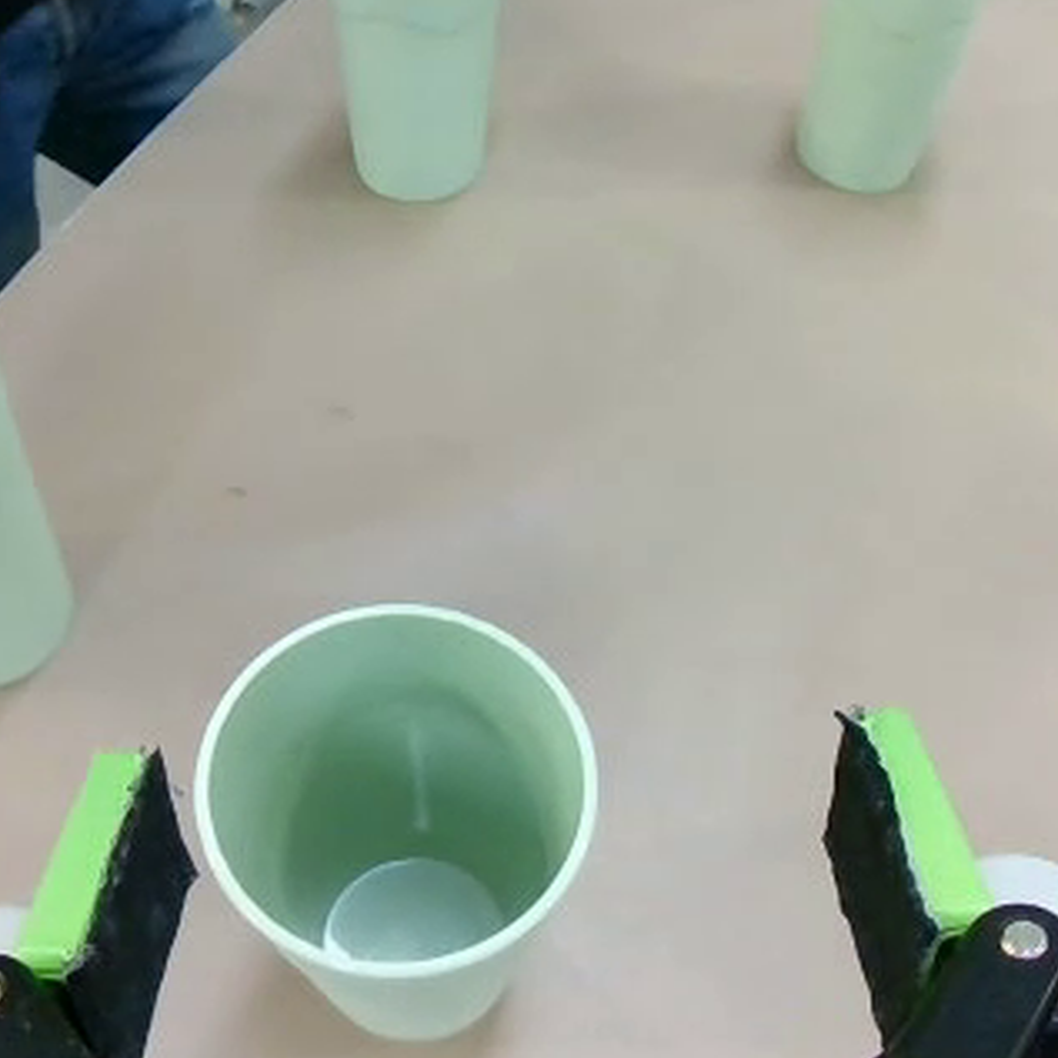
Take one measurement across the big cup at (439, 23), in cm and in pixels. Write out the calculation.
Physical size ≈ 7.3 cm
Edge pixels: (338, 23), (498, 23)
Size in the image = 498 - 338 = 160 px
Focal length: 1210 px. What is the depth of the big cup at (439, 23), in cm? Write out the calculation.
Depth = focal length · physical size / size in the image = 1210 · 7.3 / 160 = 55.2 cm
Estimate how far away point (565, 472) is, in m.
0.501
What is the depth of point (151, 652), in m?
0.452
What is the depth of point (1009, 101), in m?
0.663
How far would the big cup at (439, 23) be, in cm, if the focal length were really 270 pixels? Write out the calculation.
Depth = focal length · physical size / size in the image = 270 · 7.3 / 160 = 12.3 cm
